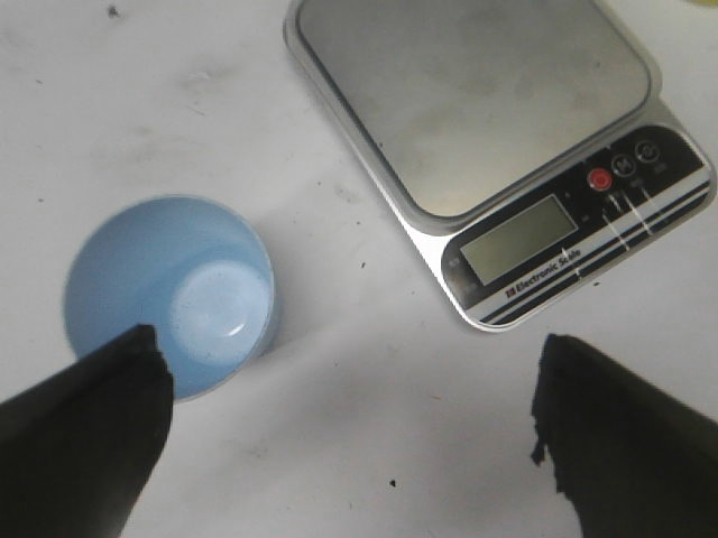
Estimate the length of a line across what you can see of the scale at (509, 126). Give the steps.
Real size ≈ 14.3 cm
Edges: (376, 182), (622, 26)
Size in pixels = √((622 - 376)² + (182 - 26)²) = 291 px
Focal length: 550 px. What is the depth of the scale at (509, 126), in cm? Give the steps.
Depth = focal length · real size / size in pixels = 550 · 14.3 / 291 = 27.0 cm
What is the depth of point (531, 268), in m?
0.258
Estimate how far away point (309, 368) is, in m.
0.270
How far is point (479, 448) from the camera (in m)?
0.261
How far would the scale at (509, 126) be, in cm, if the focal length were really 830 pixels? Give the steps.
Depth = focal length · real size / size in pixels = 830 · 14.3 / 291 = 40.8 cm
